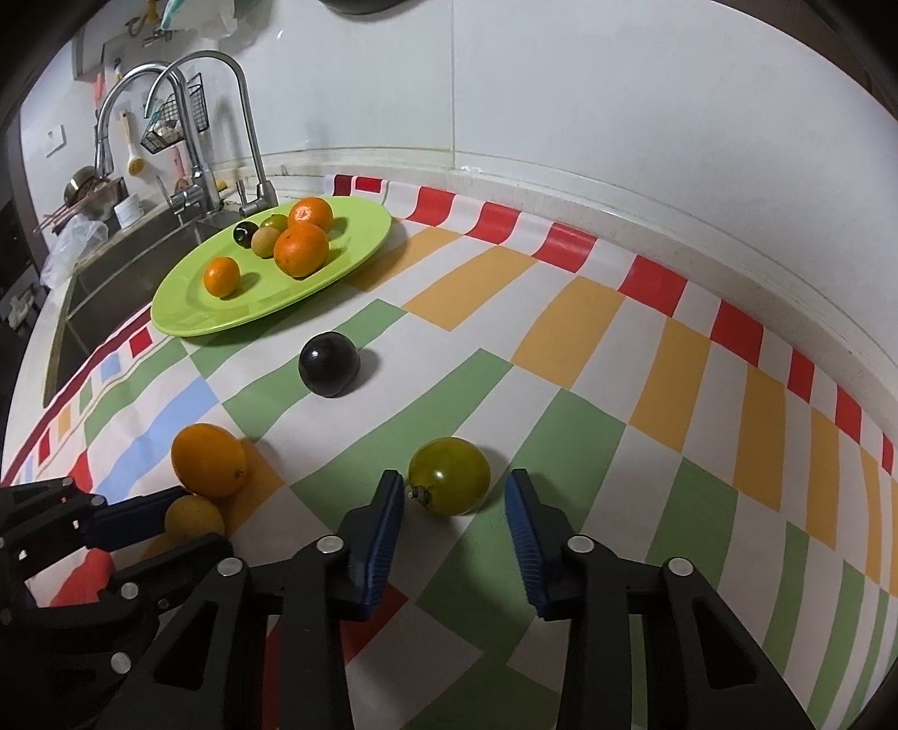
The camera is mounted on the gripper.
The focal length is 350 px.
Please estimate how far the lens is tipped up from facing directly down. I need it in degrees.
44 deg

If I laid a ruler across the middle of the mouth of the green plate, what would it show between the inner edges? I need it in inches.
7.7 in

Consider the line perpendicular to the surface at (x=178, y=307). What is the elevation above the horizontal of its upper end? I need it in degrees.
72 deg

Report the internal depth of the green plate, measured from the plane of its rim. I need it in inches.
0.7 in

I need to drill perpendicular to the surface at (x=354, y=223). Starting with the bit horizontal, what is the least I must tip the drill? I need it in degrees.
72 deg

